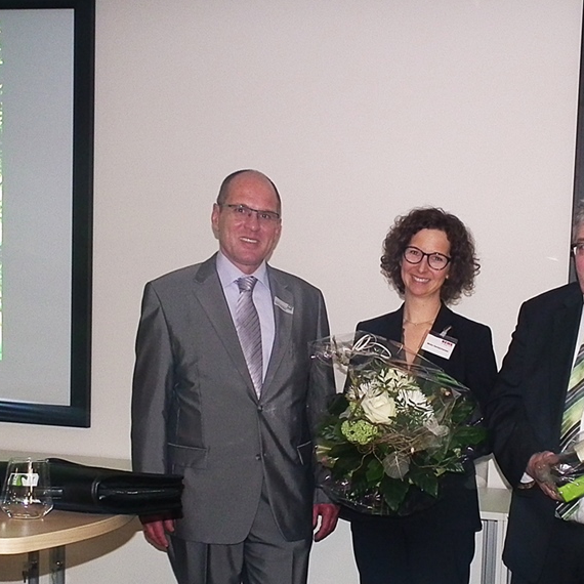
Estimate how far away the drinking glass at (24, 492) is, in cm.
223.2
